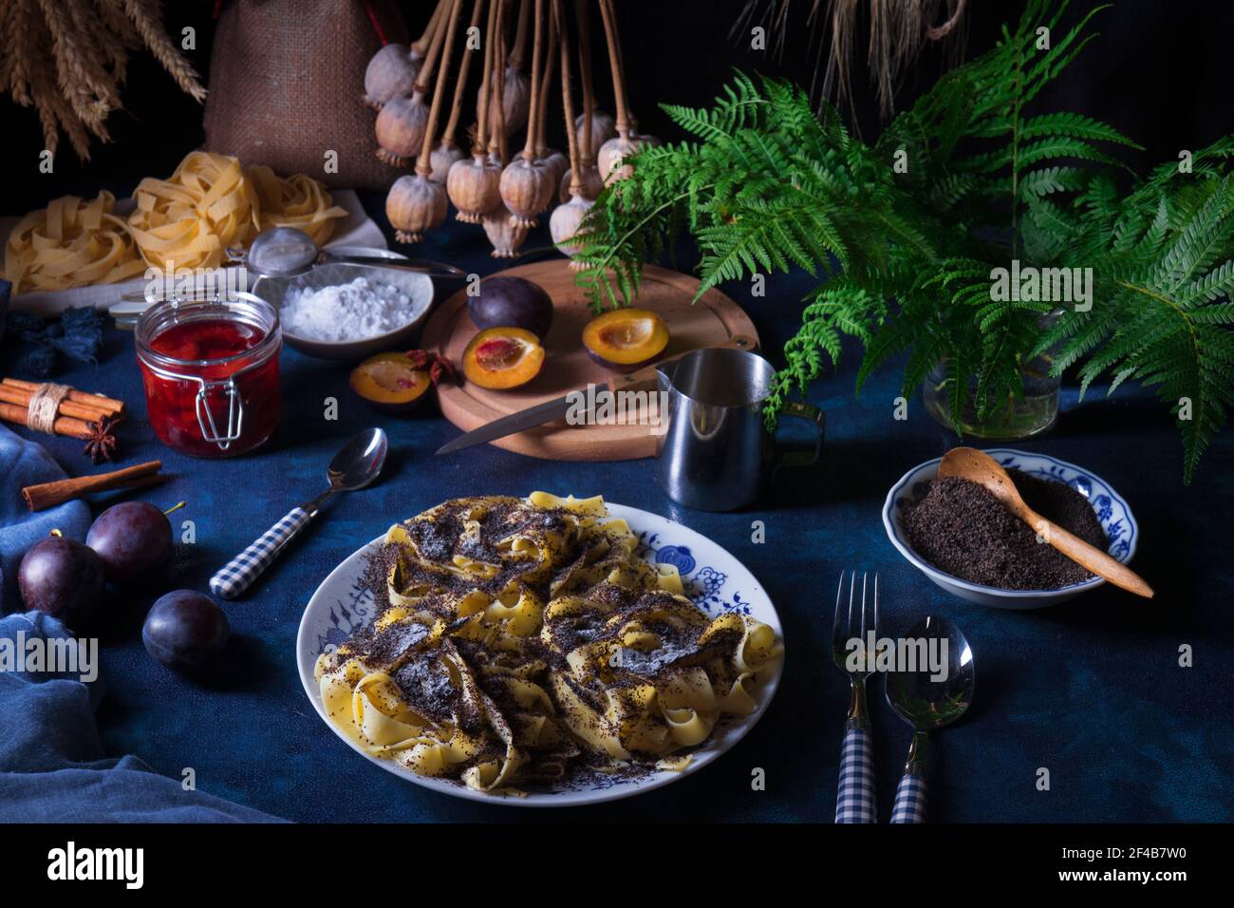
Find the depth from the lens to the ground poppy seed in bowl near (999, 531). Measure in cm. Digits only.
101.3
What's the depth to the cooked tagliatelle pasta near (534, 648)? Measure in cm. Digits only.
95.0
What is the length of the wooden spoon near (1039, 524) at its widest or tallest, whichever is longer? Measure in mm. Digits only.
136
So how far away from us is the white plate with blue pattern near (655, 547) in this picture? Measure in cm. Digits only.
102.4
